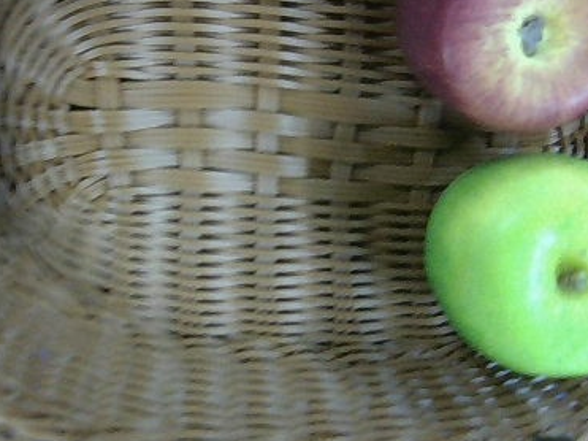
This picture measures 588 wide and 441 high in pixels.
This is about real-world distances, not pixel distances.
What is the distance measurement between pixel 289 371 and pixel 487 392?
8.1cm

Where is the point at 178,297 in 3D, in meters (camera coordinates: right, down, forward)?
(-0.048, 0.032, 0.306)

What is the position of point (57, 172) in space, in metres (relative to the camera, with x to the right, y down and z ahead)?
(-0.093, -0.019, 0.286)

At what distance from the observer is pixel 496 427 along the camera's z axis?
0.958ft

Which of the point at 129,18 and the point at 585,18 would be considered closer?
the point at 585,18

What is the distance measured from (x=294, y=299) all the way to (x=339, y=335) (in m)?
0.026

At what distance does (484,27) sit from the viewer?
230 mm

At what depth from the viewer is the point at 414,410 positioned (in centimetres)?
29.7

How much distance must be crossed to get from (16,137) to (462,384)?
0.673 ft

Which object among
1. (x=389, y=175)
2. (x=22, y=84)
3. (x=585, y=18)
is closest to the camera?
(x=585, y=18)

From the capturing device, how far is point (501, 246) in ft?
0.830

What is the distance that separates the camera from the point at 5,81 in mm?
275

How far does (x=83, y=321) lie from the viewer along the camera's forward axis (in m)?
0.296

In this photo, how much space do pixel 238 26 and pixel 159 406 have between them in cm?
14.9

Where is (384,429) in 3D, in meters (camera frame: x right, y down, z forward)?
(0.034, 0.080, 0.288)

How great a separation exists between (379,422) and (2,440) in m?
0.138

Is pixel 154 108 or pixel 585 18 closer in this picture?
pixel 585 18

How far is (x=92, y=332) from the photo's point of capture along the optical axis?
0.965 feet

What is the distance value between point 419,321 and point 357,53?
0.117 m

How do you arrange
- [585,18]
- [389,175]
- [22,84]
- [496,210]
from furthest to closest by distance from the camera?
[389,175] → [22,84] → [496,210] → [585,18]

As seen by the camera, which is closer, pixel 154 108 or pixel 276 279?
pixel 154 108

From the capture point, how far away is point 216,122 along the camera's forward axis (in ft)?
0.960

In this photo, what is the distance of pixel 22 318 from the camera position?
27.8 cm
